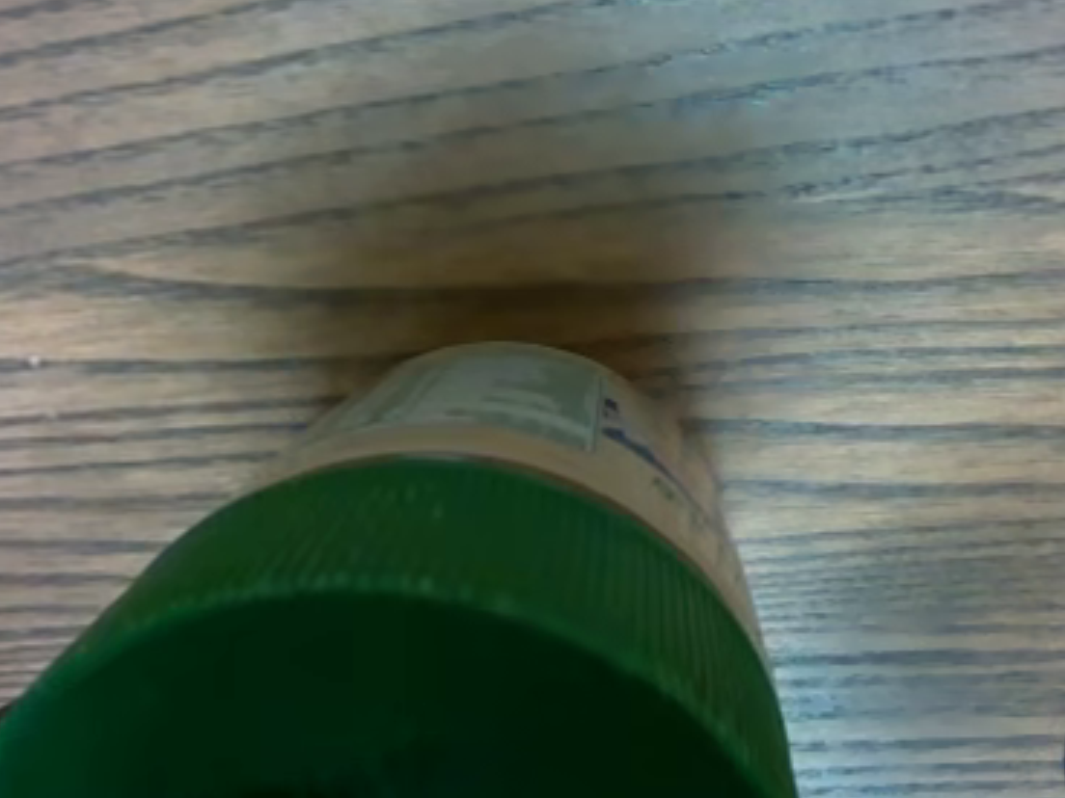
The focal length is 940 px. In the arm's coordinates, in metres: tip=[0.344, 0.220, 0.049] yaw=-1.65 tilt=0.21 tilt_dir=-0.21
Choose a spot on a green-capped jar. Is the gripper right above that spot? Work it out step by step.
Green-capped jar: at (400, 706)
Where the gripper would land: (614, 527)
Offset right in the picture ≈ -0.016 m
Offset up in the picture ≈ 0.020 m, after correcting for the viewing angle (in raw pixels, the point is below the landing spot)
Picture right, in the arm's axes = (cos(yaw), sin(yaw)) = (cos(-1.65), sin(-1.65)) = (-0.079, -0.997)
Picture up, in the arm's axes = (-sin(yaw), cos(yaw)) = (0.997, -0.079)
Move = offset right × picture right + offset up × picture up = -0.016 × (-0.079, -0.997) + 0.020 × (0.997, -0.079) = (0.021, 0.014) m
Goal = tip + move = (0.344, 0.220) + (0.021, 0.014) = (0.365, 0.234) m
Distance to move = √(0.021² + 0.014²) = 0.025 m
Lined up (within 0.02 m)? 0.025 ≥ 0.02, so no
